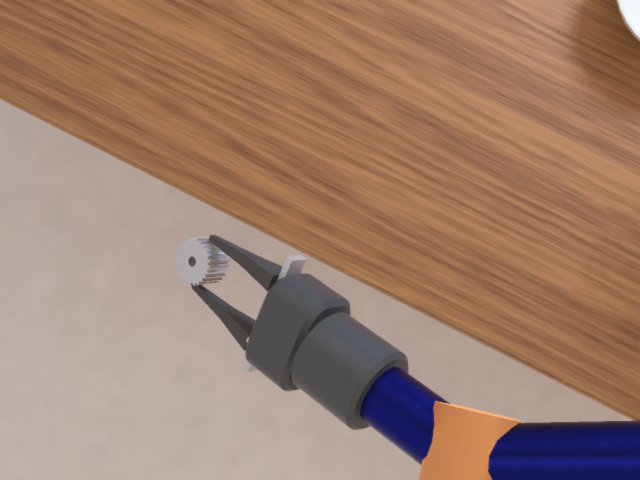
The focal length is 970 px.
**For the gear at 201,262 and the point at 463,456, how much farther from the camera is the first in metres?**
0.140 meters

**Estimate the real-world distance between the point at 623,449 and the gear at 201,262. In metres, please.**
0.318 meters

**Which is nearest the camera out of the point at 151,380 and the point at 623,449?**
The point at 623,449

**Given the point at 95,379 and the point at 263,207, return the one farther from the camera.**
The point at 95,379

**In this image, is the point at 331,373 over 1 meter away from the camera? Answer yes or no.**
No

**distance camera the point at 600,469
In metres, please.**
0.531 meters

